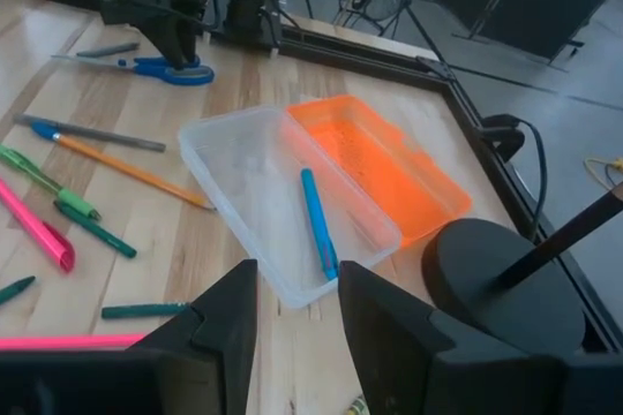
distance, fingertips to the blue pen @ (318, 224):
255 mm
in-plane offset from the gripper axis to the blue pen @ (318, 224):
right by 41 mm and down by 84 mm
